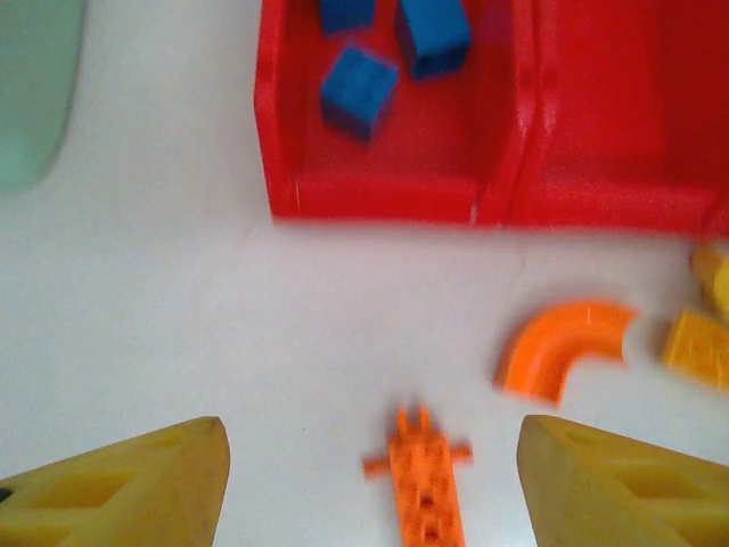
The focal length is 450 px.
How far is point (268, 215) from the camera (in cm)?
26.2
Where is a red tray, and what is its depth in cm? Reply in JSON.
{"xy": [583, 114], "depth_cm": 27.0}
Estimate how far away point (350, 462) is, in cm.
24.7
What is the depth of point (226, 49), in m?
0.273
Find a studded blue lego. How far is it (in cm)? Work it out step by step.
Location: (431, 27)
Edge pixels: (398, 39), (471, 39)
Span in pixels = 471 - 398 = 73 px
True span ≈ 4.3 cm
Depth = focal length × true span / span in pixels = 450 × 4.3 / 73 = 26.5 cm
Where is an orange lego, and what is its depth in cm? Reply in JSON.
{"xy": [422, 458], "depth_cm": 23.0}
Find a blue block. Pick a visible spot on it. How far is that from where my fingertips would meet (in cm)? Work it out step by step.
Where the fingertips would meet: at (372, 439), depth ≈ 9.4 cm
Blue block: at (358, 90), depth ≈ 22.9 cm
Ahead = object depth - fingertip depth = 22.9 - 9.4 = 13.5 cm
Right of the fingertips ≈ -0.5 cm
Down from the fingertips ≈ -12.8 cm
Straight-line distance = √(ahead² + right² + down²) = √(13.5² + (-0.5)² + (-12.8)²) = 18.6 cm
